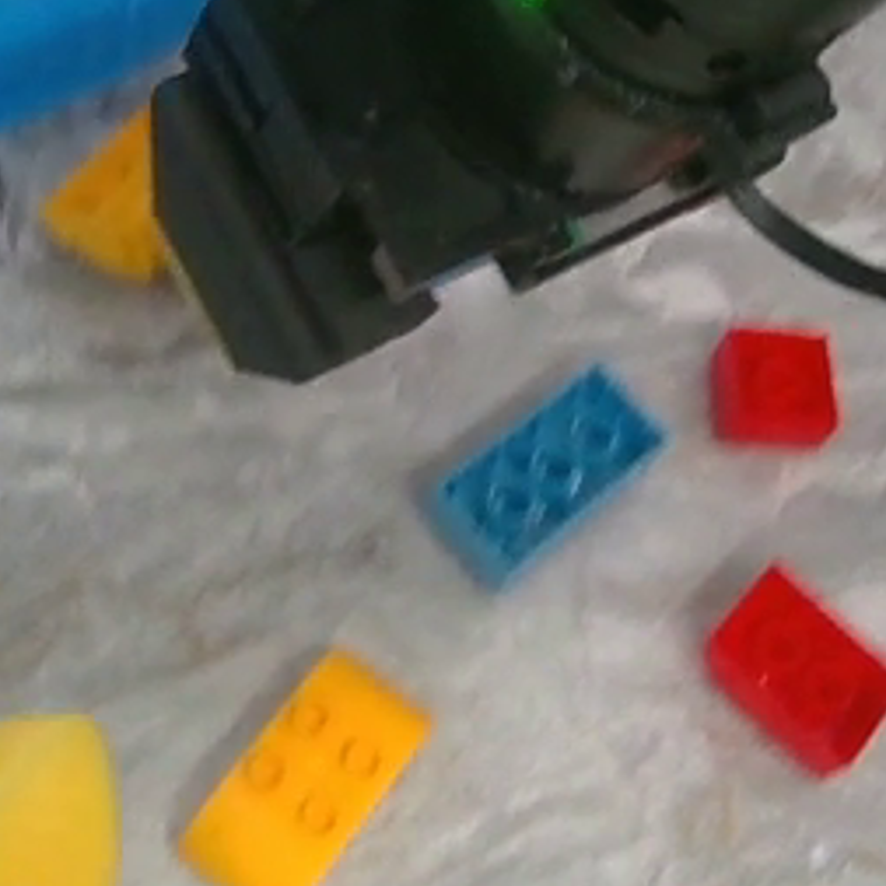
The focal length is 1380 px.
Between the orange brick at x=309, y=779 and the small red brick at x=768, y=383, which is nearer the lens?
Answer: The small red brick at x=768, y=383 and the orange brick at x=309, y=779 differ in depth, and the closer of them is the orange brick.
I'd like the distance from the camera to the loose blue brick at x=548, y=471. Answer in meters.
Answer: The loose blue brick at x=548, y=471 is at a depth of 0.380 meters.
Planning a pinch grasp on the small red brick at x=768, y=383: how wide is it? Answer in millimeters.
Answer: The real width of the small red brick at x=768, y=383 is roughly 37 millimeters.
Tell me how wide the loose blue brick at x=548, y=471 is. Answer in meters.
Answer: The span of the loose blue brick at x=548, y=471 from edge to edge is 0.033 meters.
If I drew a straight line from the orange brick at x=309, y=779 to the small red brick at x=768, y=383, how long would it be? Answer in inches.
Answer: Taking depth into account, the orange brick at x=309, y=779 and the small red brick at x=768, y=383 are 6.7 inches apart.
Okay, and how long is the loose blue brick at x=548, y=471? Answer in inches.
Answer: The length of the loose blue brick at x=548, y=471 is about 2.7 inches.
